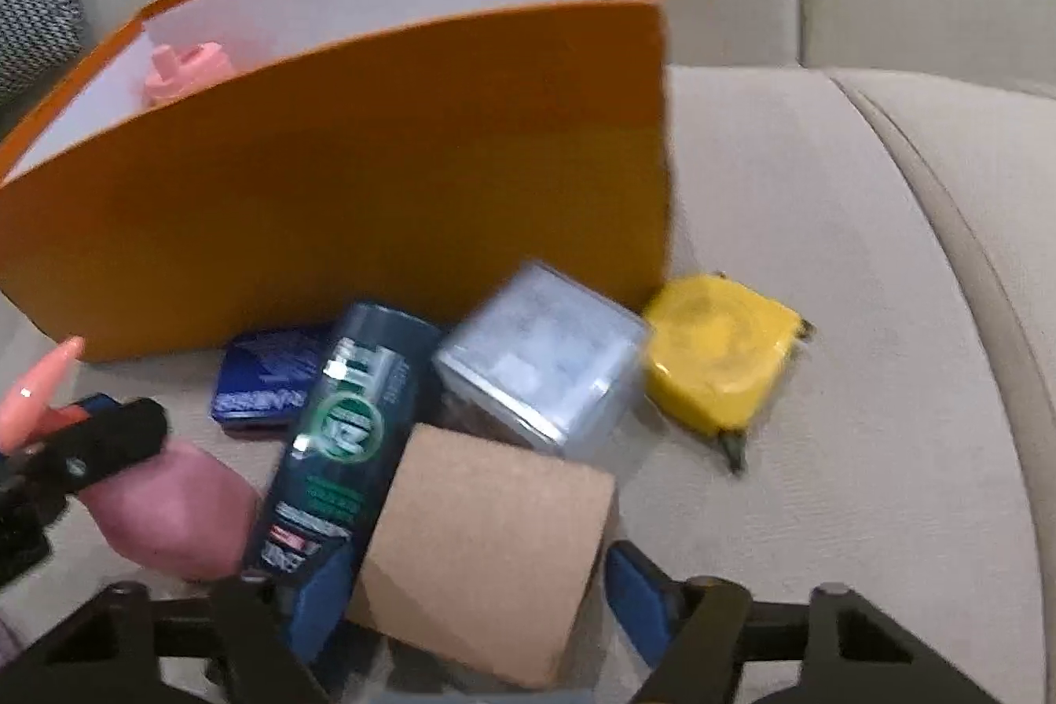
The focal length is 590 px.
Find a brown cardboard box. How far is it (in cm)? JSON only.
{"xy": [486, 542], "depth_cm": 12.2}
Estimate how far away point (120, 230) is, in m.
0.164
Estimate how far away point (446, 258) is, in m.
0.181
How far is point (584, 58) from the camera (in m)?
0.118
